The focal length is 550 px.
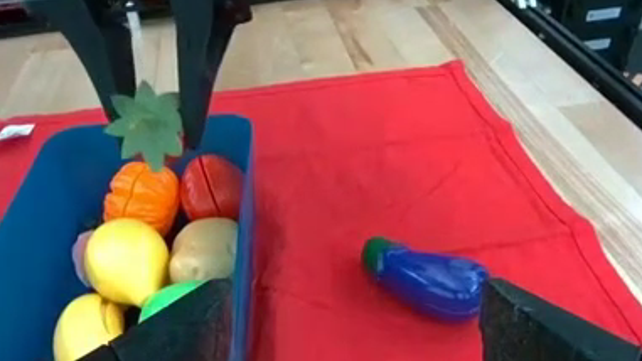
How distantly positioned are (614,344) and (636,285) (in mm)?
262

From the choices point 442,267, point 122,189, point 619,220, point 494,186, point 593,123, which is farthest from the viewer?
point 593,123

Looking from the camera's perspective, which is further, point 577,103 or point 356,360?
point 577,103

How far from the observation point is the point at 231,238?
290 mm

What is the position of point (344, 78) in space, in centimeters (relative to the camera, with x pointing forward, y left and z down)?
(49.9, -2.1, -9.1)

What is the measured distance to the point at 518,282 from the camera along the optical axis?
303 millimetres

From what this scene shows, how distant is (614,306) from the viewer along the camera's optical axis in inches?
11.28

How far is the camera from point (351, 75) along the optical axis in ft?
1.646

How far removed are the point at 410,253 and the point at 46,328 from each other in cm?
20.0

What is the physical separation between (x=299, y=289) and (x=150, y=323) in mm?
227

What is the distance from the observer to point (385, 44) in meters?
0.552

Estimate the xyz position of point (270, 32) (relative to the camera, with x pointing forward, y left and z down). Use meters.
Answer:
(0.591, 0.054, -0.156)

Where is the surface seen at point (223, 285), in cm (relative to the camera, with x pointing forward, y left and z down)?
(9.9, 1.8, 1.9)

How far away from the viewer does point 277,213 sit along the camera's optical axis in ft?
1.178

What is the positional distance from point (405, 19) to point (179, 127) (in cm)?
40.0

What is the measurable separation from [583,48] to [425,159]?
0.769 feet

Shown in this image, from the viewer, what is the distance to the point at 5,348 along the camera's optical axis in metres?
0.251

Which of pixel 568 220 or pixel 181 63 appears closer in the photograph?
pixel 181 63

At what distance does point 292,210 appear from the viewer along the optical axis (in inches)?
14.24

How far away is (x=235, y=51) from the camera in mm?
559

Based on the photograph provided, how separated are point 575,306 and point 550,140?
0.159 m

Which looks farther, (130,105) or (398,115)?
(398,115)

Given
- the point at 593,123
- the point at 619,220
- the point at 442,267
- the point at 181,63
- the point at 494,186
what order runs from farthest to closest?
the point at 593,123
the point at 494,186
the point at 619,220
the point at 442,267
the point at 181,63
